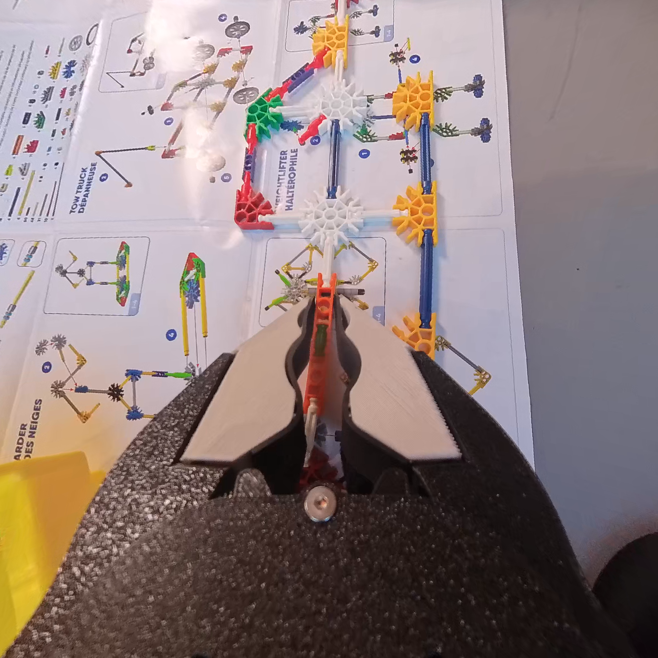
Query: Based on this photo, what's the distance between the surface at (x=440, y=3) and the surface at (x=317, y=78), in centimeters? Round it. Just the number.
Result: 9
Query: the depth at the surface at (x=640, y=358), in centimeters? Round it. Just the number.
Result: 13
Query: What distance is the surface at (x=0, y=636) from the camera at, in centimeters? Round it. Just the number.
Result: 14
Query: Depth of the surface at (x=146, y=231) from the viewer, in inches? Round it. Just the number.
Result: 7
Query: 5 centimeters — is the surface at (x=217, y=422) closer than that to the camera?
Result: no
